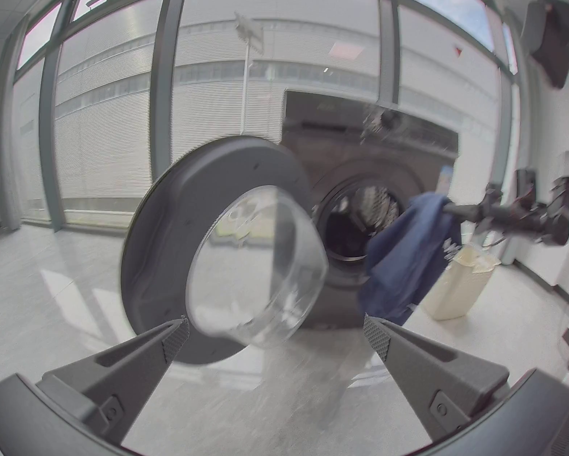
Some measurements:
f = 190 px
* **depth separation the spot at x=318, y=145 to the spot at x=246, y=119:** 24.7 inches
* **depth separation the spot at x=285, y=131 to the spot at x=120, y=325:** 4.7 inches
* **depth separation the spot at x=144, y=248 to the spot at x=275, y=197:** 6.5 inches
* **the spot at x=338, y=128 camera distance:** 17.5 inches
* **dist the spot at x=338, y=128 to the spot at x=120, y=325:** 42.5 inches
